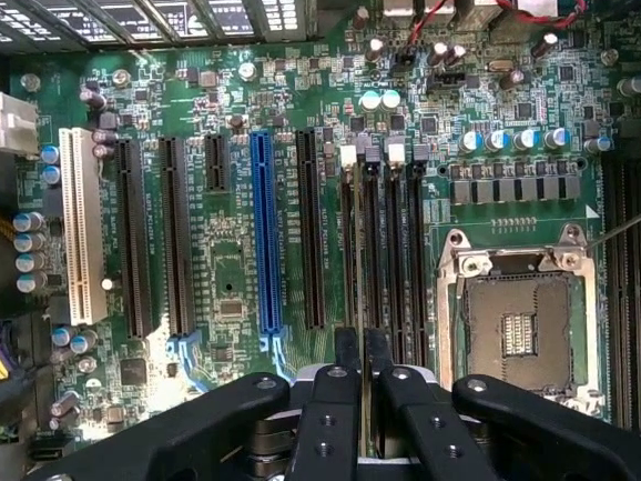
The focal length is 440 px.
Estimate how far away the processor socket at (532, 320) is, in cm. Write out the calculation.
Physical span ≈ 7.8 cm
Endpoints: (437, 325), (596, 318)
Apparent span = √((596 - 437)² + (325 - 318)²) = 159 px
Depth = focal length · physical span / apparent span = 440 · 7.8 / 159 = 21.6 cm
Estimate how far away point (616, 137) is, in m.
0.206
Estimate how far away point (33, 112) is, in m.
0.201
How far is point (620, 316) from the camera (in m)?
0.206
